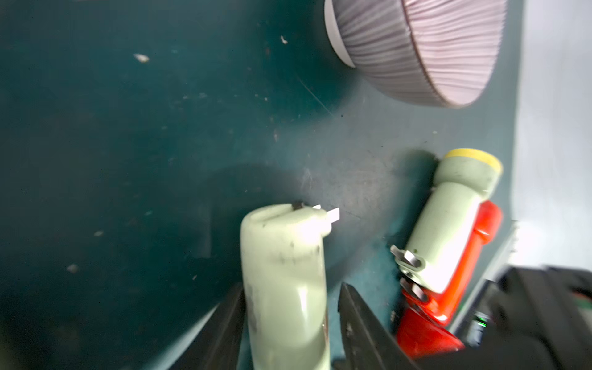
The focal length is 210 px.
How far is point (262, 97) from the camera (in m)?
0.098
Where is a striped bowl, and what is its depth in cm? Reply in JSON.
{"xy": [422, 48], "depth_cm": 7.0}
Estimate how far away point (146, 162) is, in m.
0.075
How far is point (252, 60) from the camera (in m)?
0.094
